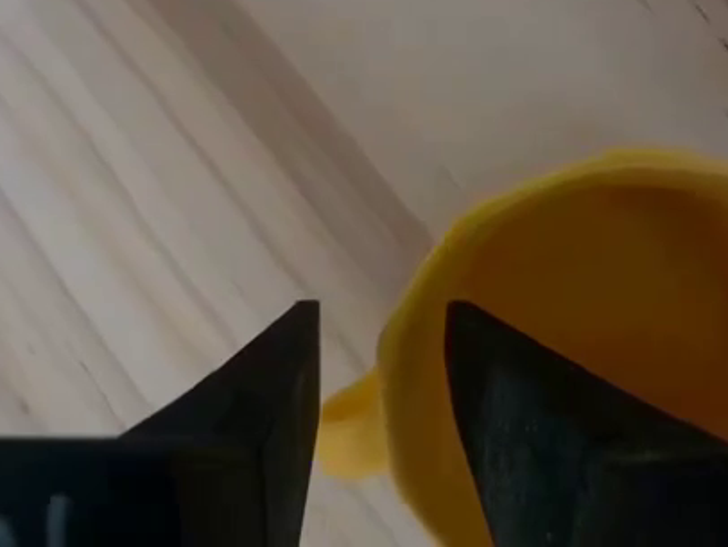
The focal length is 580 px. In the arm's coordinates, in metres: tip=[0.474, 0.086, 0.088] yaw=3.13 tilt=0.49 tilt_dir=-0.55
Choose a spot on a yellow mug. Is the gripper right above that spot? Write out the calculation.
Yellow mug: pixel (660, 314)
Spot straight below the gripper: (490, 260)
Offset right in the image ≈ 0.051 m
Offset up in the image ≈ -0.012 m
Image right, in the arm's axes = (cos(yaw), sin(yaw)) = (cos(3.13), sin(3.13)) = (-1.000, 0.012)
Image up, in the arm's axes = (-sin(yaw), cos(yaw)) = (-0.012, -1.000)
Move = offset right × image right + offset up × image up = 0.051 × (-1.000, 0.012) + (-0.012) × (-0.012, -1.000) = (-0.051, 0.013) m
Target = tip + move = (0.474, 0.086) + (-0.051, 0.013) = (0.423, 0.099) m
Length of the move = √((-0.051)² + 0.013²) = 0.053 m
Lined up (within 0.02 m)? 0.053 ≥ 0.02, so no
